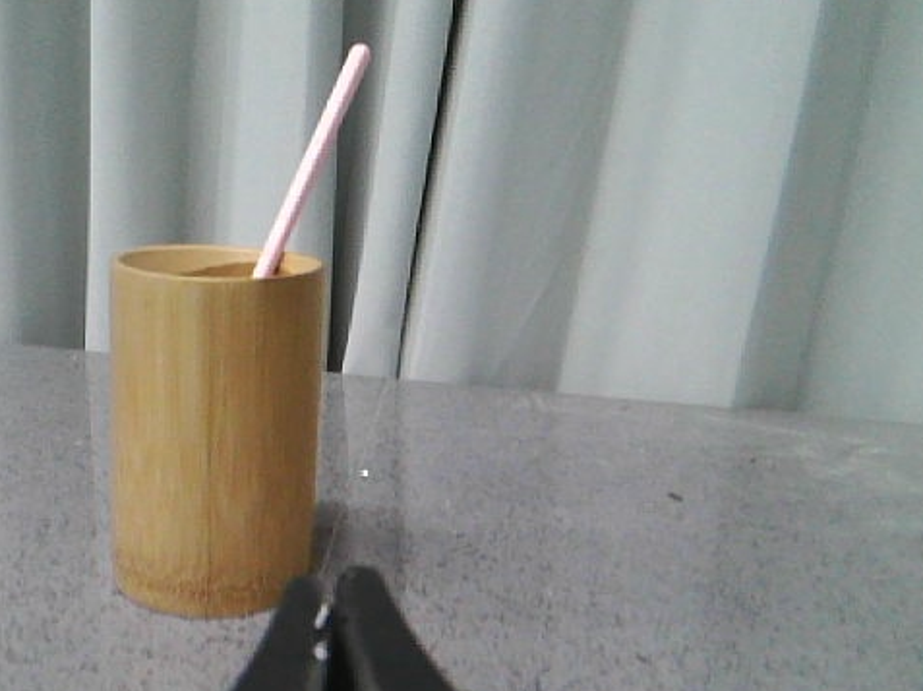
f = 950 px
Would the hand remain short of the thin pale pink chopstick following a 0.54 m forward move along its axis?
No
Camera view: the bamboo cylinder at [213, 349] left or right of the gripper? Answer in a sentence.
I'd say left.
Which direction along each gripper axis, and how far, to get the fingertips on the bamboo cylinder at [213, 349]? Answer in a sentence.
It's 0.043 m left, 0.031 m down and 0.208 m forward in the gripper's frame.
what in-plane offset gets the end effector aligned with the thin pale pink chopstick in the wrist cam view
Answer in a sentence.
You'd go 0.007 m right and 0.057 m up.
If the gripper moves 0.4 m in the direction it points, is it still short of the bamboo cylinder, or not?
No
